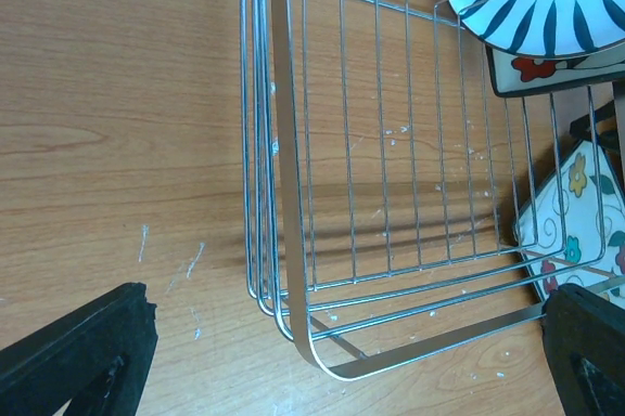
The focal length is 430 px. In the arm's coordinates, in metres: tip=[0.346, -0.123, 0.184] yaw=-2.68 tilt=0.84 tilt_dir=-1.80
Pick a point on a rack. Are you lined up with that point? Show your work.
Rack: at (384, 261)
Spot straight below the gripper: (169, 266)
Offset right in the picture: about 0.155 m
Offset up in the picture: about -0.003 m
Picture right, in the arm's axes = (cos(yaw), sin(yaw)) = (cos(-2.68), sin(-2.68)) = (-0.895, -0.445)
Picture up, in the arm's axes = (-sin(yaw), cos(yaw)) = (0.445, -0.895)
Move = offset right * picture right + offset up * picture up = 0.155 * (-0.895, -0.445) + (-0.003) * (0.445, -0.895) = (-0.140, -0.066) m
Target = tip + move = (0.346, -0.123) + (-0.140, -0.066) = (0.206, -0.189) m
Length of the move = sqrt((-0.140)^2 + (-0.066)^2) = 0.155 m
Lined up (within 0.02 m)? 0.155 >= 0.02, so no
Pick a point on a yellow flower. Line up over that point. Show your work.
Yellow flower: at (577, 178)
Spot straight below the gripper: (169, 266)
Offset right in the picture: about 0.413 m
Offset up in the picture: about 0.076 m
Picture right, in the arm's axes = (cos(yaw), sin(yaw)) = (cos(-2.68), sin(-2.68)) = (-0.895, -0.445)
Picture up, in the arm's axes = (-sin(yaw), cos(yaw)) = (0.445, -0.895)
Move = offset right * picture right + offset up * picture up = 0.413 * (-0.895, -0.445) + 0.076 * (0.445, -0.895) = (-0.336, -0.252) m
Target = tip + move = (0.346, -0.123) + (-0.336, -0.252) = (0.010, -0.375) m
Length of the move = sqrt((-0.336)^2 + (-0.252)^2) = 0.420 m
Lined up to begin with (within 0.02 m)? 0.420 >= 0.02, so no
